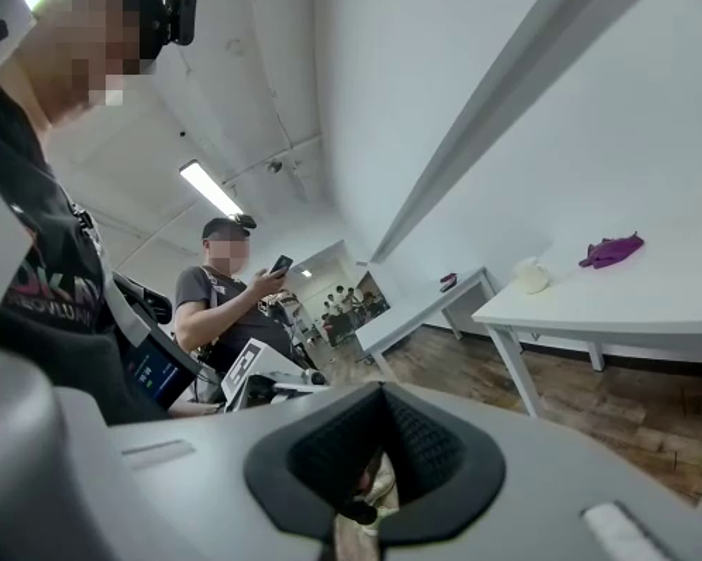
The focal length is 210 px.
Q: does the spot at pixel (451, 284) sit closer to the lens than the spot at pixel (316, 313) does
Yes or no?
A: Yes
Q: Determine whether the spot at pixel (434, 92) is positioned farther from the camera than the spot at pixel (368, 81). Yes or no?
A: No
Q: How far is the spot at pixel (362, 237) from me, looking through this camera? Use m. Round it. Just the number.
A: 3.30
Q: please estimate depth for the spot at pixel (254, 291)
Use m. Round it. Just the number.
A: 0.74
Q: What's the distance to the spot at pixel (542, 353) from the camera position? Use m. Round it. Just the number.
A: 1.06
